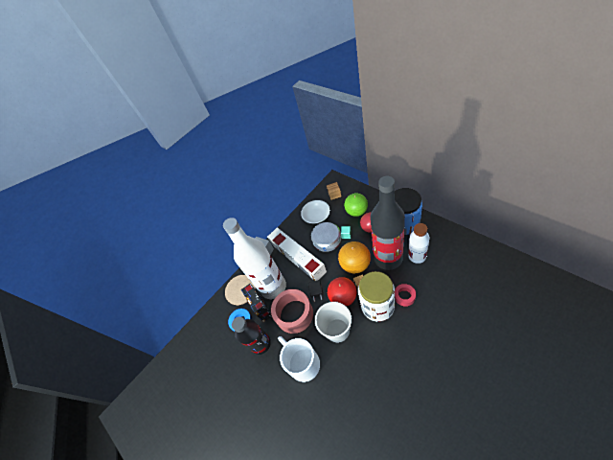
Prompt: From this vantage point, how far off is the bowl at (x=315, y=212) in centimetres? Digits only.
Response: 102.2

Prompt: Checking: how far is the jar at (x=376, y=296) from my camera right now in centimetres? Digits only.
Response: 70.5

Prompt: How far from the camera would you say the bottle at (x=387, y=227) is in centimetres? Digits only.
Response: 71.1

